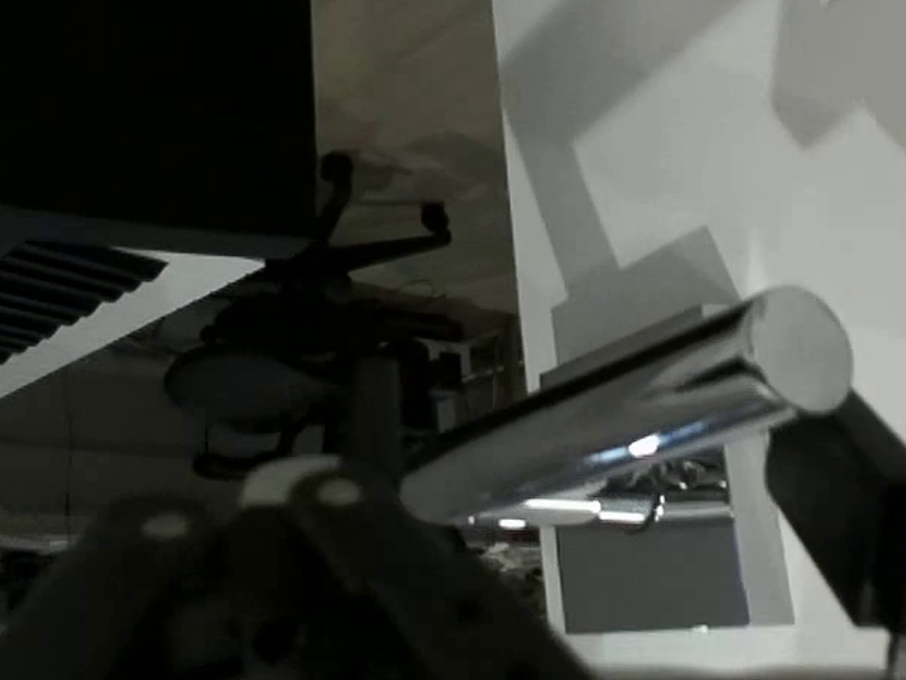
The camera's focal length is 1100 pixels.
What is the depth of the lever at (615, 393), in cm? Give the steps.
True size ≈ 1.9 cm
Edges: (603, 356), (640, 463)
Size in the image = √((640 − 603)² + (463 − 356)²) = 113 px
Depth = focal length × true size ÷ size in the image = 1100 × 1.9 ÷ 113 = 18.5 cm
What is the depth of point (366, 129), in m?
2.850
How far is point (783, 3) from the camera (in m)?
0.244
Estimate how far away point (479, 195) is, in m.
3.294
